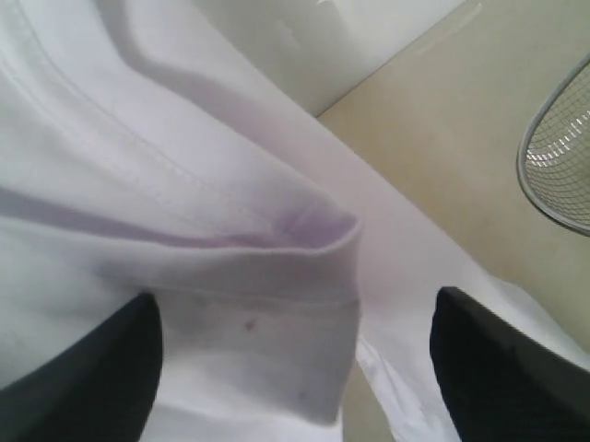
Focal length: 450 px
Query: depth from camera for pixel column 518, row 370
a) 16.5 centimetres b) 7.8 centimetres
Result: b
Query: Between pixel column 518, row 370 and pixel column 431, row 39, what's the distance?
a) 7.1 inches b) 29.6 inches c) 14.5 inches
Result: b
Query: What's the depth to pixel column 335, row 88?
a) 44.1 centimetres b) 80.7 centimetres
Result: b
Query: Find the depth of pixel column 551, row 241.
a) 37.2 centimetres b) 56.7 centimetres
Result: a
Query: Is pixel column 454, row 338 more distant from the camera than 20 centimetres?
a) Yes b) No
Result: b
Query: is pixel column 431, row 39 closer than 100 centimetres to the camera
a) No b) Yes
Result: b
